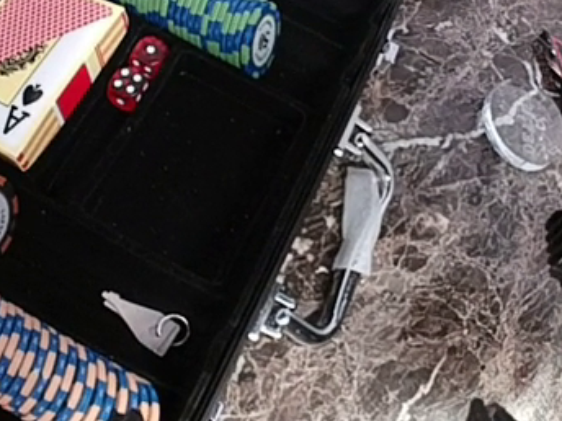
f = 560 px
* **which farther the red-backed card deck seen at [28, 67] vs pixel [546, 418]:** Pixel [546, 418].
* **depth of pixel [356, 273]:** 26.5 cm.
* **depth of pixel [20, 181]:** 22.7 cm.
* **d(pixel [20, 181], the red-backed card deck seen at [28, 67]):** 5.3 cm.
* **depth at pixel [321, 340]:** 24.8 cm.
